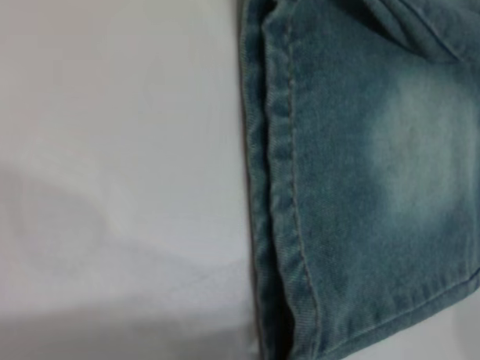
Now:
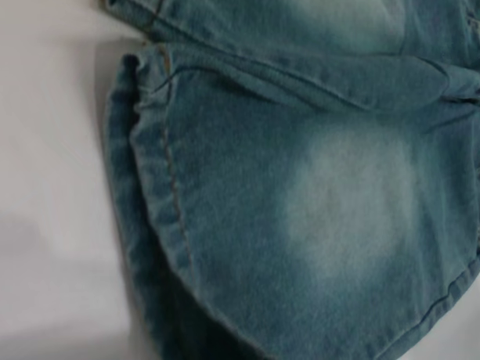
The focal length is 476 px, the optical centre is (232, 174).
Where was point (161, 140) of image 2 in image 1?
[285, 36]
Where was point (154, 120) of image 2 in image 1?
[286, 11]
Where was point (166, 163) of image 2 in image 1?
[287, 58]
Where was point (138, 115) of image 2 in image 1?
[275, 2]
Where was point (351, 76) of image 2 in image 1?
[448, 16]
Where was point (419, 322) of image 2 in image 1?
[468, 278]
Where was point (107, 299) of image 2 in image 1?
[227, 172]
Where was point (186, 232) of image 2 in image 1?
[294, 130]
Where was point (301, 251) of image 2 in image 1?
[380, 179]
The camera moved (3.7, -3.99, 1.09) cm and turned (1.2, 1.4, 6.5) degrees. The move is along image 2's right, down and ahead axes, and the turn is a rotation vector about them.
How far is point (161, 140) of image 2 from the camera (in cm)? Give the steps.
In image 1: (285, 36)
Lens distortion: small
With the camera's turn undone = (285, 36) rotated by (-1.2, -1.4, -6.5) degrees = (258, 43)
Disparity in x = 258 − 161 = 97 px
Pixels from centre = 258 − 232 = 26 px
Depth = (focal length × move right − pixels from centre × move ahead) ÷ disparity = (476 × 3.7 − 26 × 1.09) ÷ 97 = (1761.2 − 28.34) ÷ 97 = 1732.86 ÷ 97 = 17.9 cm
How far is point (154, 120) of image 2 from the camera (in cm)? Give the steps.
In image 1: (286, 11)
Lens distortion: small
With the camera's turn undone = (286, 11) rotated by (-1.2, -1.4, -6.5) degrees = (256, 18)
Disparity in x = 256 − 154 = 102 px
Pixels from centre = 256 − 232 = 24 px
Depth = (focal length × move right − pixels from centre × move ahead) ÷ disparity = (476 × 3.7 − 24 × 1.09) ÷ 102 = (1761.2 − 26.16) ÷ 102 = 1735.04 ÷ 102 = 17.0 cm
